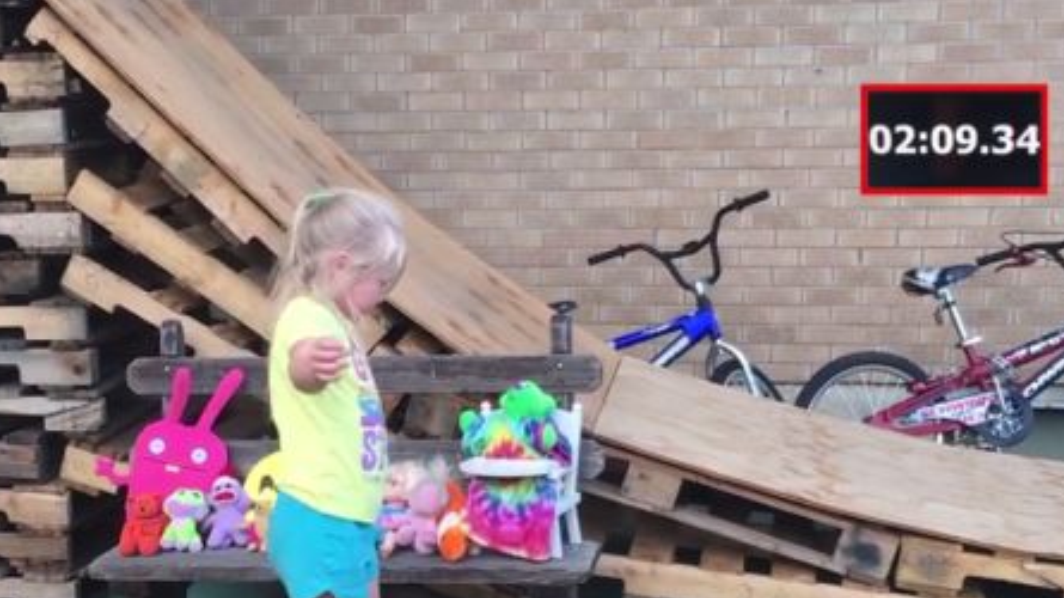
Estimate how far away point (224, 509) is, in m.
5.609
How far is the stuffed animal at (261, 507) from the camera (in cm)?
547.3
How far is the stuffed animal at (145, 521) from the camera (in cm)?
553.5
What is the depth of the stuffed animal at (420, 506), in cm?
543.0
